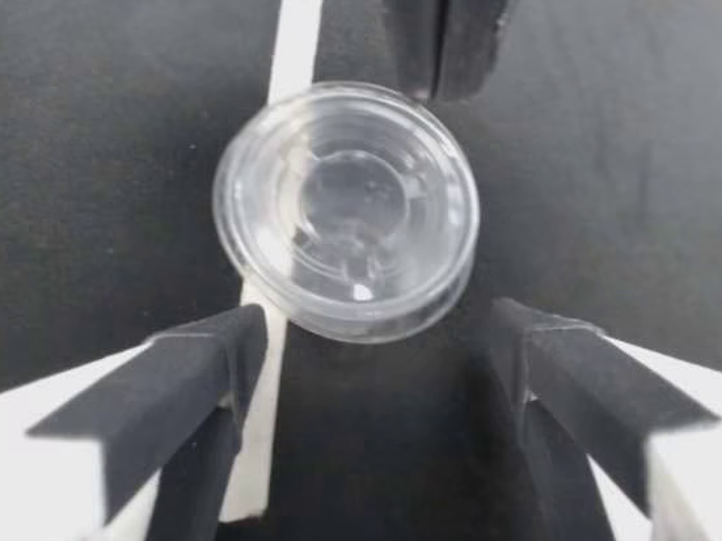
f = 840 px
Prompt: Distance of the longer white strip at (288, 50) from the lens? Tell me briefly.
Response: Depth: 191 millimeters.

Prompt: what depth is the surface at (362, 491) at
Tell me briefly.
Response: Around 156 millimeters.

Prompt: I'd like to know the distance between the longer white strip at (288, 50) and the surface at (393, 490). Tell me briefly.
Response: About 101 millimeters apart.

